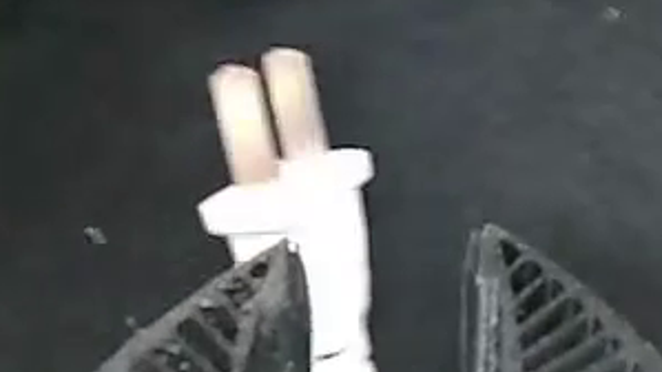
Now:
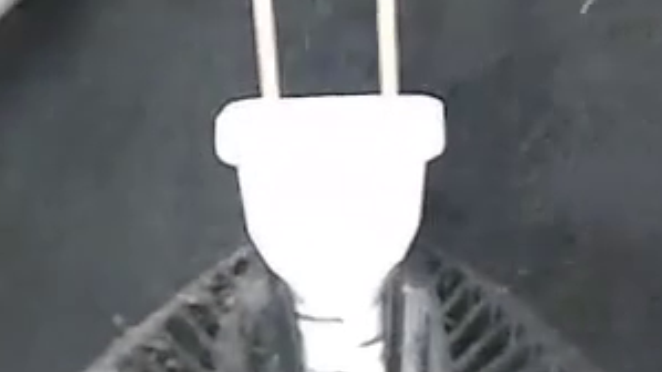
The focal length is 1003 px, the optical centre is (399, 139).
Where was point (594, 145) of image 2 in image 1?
out of view
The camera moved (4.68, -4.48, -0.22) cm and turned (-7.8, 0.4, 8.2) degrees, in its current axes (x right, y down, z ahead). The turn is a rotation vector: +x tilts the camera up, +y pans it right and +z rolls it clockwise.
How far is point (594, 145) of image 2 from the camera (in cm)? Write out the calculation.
Same point in image 1: out of view, so can't triangulate
Estimated depth ≈ 14.0 cm
